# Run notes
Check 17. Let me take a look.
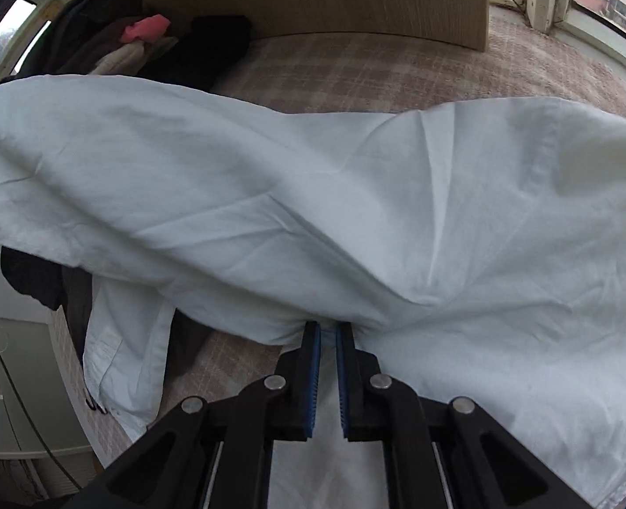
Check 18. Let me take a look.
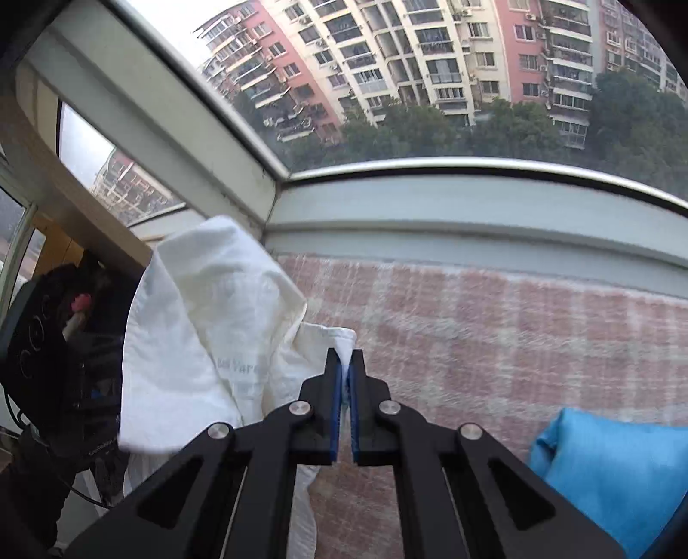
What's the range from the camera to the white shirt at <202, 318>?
Looks like 15.1 centimeters.
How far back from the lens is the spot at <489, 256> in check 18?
Looks like 17.4 centimeters.
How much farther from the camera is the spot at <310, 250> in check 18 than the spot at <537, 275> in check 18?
by 9.6 centimeters
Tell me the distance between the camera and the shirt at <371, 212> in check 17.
Depth: 10.9 centimeters.
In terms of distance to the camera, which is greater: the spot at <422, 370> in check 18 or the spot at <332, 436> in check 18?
It's the spot at <422, 370> in check 18.
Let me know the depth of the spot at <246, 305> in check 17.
Around 12.1 centimeters.
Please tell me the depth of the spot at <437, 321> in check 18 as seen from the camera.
I'd say 17.8 centimeters.
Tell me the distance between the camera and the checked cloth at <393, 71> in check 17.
Estimated at 16.5 centimeters.
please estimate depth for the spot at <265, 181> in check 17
Maybe 10.3 centimeters.
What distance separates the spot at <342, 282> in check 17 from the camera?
Close to 10.3 centimeters.
